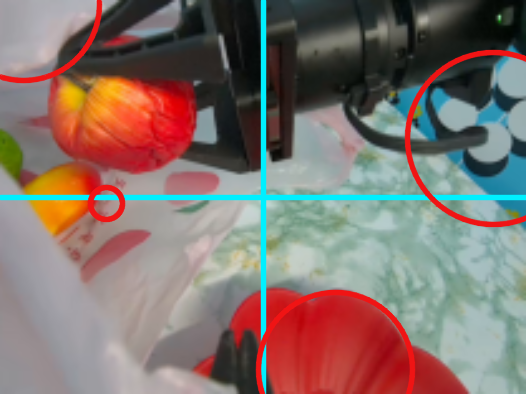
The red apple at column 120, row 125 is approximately 4 cm in width.
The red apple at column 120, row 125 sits 14 cm from the camera.
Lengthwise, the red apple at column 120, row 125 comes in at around 7 cm.
